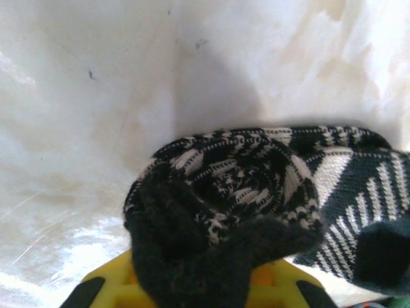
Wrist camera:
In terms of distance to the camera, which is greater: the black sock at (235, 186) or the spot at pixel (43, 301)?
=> The spot at pixel (43, 301)
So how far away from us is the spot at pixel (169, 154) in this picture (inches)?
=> 3.4 in
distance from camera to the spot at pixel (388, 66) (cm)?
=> 9.5 cm
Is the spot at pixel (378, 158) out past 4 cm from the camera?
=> Yep
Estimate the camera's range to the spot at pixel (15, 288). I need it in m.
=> 0.118 m
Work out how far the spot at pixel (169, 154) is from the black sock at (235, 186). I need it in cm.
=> 2.7 cm
